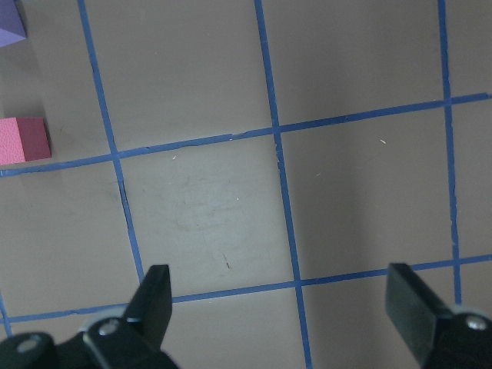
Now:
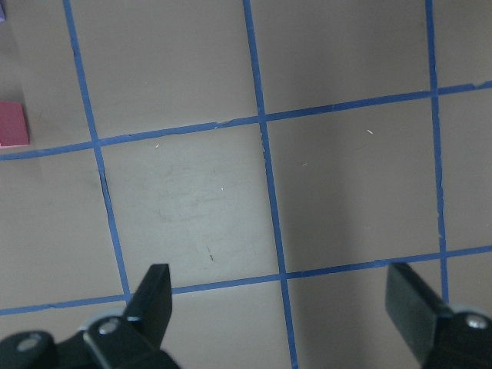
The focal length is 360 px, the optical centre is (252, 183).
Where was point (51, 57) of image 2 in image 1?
[71, 73]
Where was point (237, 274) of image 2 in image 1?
[253, 281]
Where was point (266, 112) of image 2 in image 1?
[280, 124]
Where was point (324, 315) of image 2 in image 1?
[338, 321]
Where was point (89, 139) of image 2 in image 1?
[108, 152]
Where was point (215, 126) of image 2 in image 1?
[230, 138]
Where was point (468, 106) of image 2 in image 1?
[482, 115]
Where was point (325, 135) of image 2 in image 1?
[339, 145]
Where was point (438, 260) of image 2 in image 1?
[451, 267]
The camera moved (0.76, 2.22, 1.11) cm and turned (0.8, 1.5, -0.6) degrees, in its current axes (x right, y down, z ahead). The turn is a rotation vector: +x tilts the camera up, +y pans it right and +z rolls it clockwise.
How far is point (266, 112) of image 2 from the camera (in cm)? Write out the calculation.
Same point in image 1: (280, 124)
Lens distortion: small
Corrected for the turn = (280, 124) rotated by (-0.8, -1.5, 0.6) degrees = (271, 129)
Parallax in y = 129 - 112 = 17 px
Pixels from centre = 129 - 183 = -54 px
Depth = (focal length × move down - pixels from centre × move ahead) / parallax = (360 × 2.22 - (-54) × 1.11) / 17 = (799.2 - (-59.94)) / 17 = 859.14 / 17 = 50.5 cm
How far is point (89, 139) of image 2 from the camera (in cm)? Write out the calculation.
Same point in image 1: (108, 152)
Lens distortion: small
Corrected for the turn = (108, 152) rotated by (-0.8, -1.5, 0.6) degrees = (97, 155)
Parallax in y = 155 - 139 = 16 px
Pixels from centre = 155 - 183 = -28 px
Depth = (focal length × move down - pixels from centre × move ahead) / parallax = (360 × 2.22 - (-28) × 1.11) / 16 = (799.2 - (-31.08)) / 16 = 830.28 / 16 = 51.9 cm
